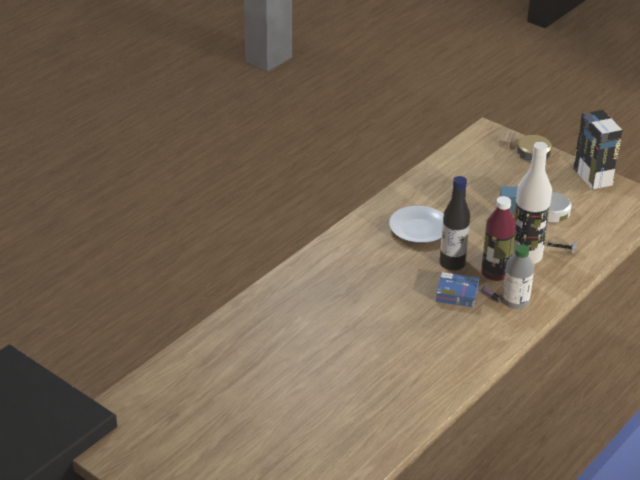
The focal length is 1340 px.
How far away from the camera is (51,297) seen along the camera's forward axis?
4.268 metres

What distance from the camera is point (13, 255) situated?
4436 millimetres

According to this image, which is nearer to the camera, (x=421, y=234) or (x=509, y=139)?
(x=421, y=234)

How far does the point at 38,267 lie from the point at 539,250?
77.15 inches

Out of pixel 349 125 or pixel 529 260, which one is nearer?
pixel 529 260

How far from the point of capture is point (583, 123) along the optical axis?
326.9 cm

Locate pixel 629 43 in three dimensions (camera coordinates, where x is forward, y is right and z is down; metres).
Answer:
(5.621, 1.303, -0.827)

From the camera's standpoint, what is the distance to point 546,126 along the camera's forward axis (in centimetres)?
510.2

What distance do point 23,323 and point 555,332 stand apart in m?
1.660

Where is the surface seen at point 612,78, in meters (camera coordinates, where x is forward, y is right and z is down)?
(5.391, 1.181, -0.652)

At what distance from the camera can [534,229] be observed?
2.997 meters

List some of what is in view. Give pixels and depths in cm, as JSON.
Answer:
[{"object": "plate", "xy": [417, 223], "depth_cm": 317.0}]

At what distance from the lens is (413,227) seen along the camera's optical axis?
3.158 meters

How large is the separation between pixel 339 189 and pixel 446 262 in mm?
1756

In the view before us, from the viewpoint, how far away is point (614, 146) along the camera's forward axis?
3235mm

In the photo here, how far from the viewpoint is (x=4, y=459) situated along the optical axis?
2.514 meters

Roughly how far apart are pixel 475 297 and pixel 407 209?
346mm

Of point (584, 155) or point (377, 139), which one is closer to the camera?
point (584, 155)
